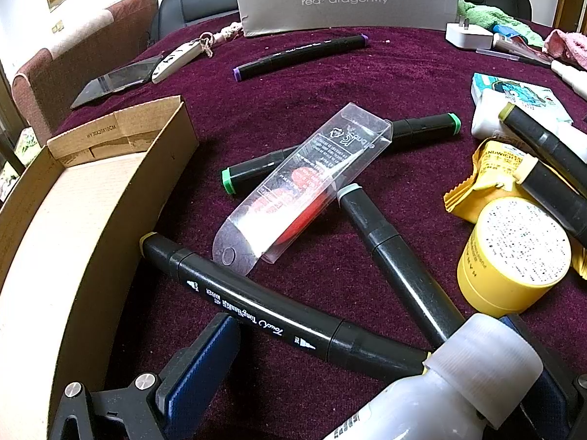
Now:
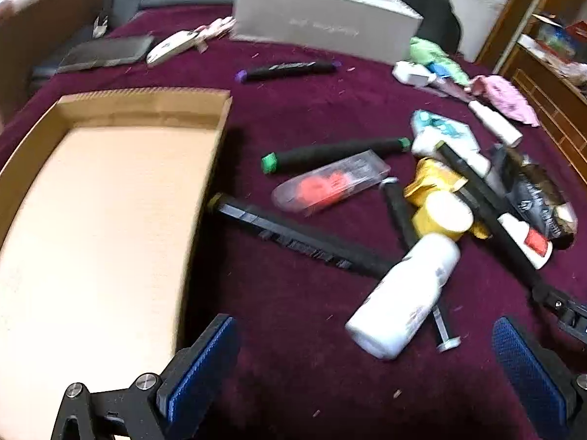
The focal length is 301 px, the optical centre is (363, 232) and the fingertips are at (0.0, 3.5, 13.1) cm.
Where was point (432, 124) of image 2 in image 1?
[499, 89]
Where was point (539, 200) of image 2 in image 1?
out of view
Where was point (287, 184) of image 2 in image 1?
[238, 210]
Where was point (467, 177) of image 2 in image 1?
[555, 163]
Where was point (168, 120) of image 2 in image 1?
[137, 144]
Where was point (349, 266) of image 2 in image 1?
[315, 350]
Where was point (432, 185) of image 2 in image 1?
[495, 186]
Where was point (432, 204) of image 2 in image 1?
[493, 228]
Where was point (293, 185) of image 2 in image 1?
[242, 211]
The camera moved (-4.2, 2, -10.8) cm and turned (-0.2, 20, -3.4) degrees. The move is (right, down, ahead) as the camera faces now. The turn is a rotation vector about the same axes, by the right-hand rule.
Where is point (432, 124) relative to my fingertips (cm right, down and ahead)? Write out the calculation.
Match in image 1: (499, 89)
Lens distortion: too large to triangulate
Estimated depth ≈ 32.3 cm
Right of the camera ≈ 7.9 cm
Down from the camera ≈ -12.3 cm
From the fingertips = (right, down, depth) - fingertips = (7.9, -12.3, 32.3) - (0.0, 3.5, 13.1) = (7.9, -15.8, 19.2) cm
Would closing now pinch that exact spot? no
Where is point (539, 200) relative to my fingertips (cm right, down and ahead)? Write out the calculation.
Match in image 1: out of view, so can't triangulate
Estimated depth ≈ 25.0 cm
Right of the camera ≈ 16.8 cm
Down from the camera ≈ -3.0 cm
From the fingertips = (right, down, depth) - fingertips = (16.8, -3.0, 25.0) - (0.0, 3.5, 13.1) = (16.8, -6.5, 11.9) cm
Would closing now pinch that exact spot? no
